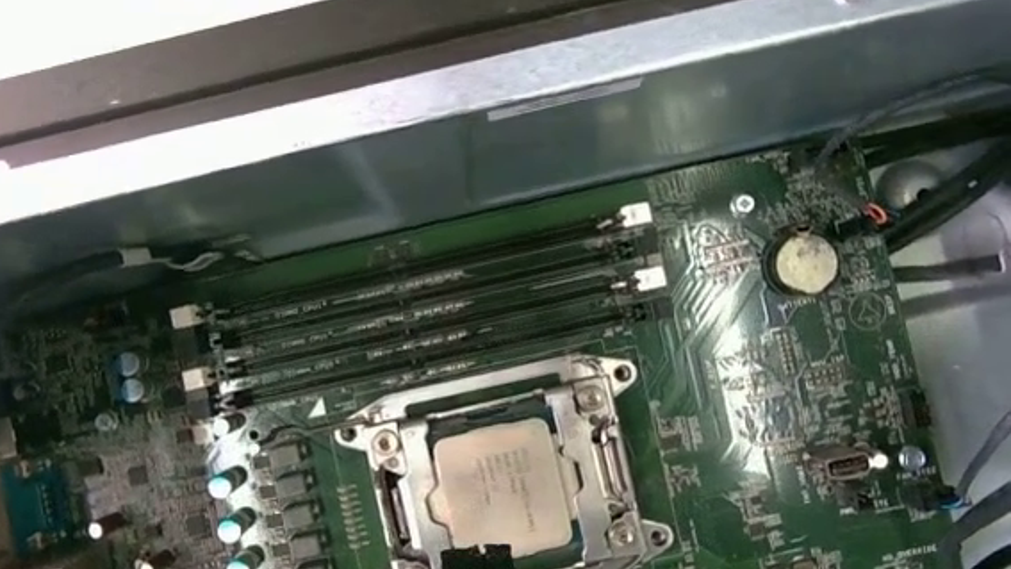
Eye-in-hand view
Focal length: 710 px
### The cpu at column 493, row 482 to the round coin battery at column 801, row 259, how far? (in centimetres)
Around 12.4 cm

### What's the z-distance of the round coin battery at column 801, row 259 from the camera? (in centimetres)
Around 23.0 cm

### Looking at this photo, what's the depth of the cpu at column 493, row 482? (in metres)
Around 0.229 m

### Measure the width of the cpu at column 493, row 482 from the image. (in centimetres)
Around 4.4 cm

